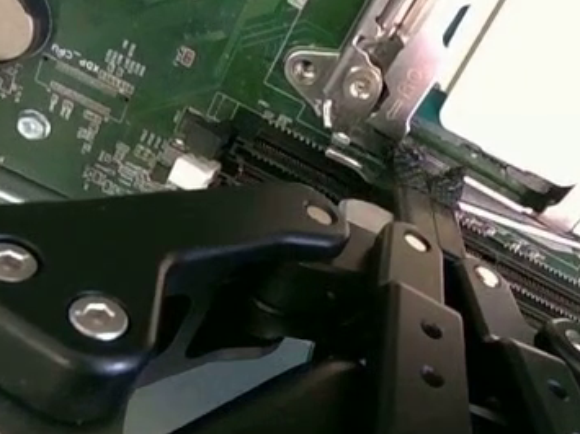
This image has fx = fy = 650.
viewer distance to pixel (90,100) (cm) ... 16.3
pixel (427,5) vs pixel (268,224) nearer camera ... pixel (268,224)
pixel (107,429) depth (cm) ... 7.3
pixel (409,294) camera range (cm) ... 9.6
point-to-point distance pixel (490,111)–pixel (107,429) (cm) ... 10.5
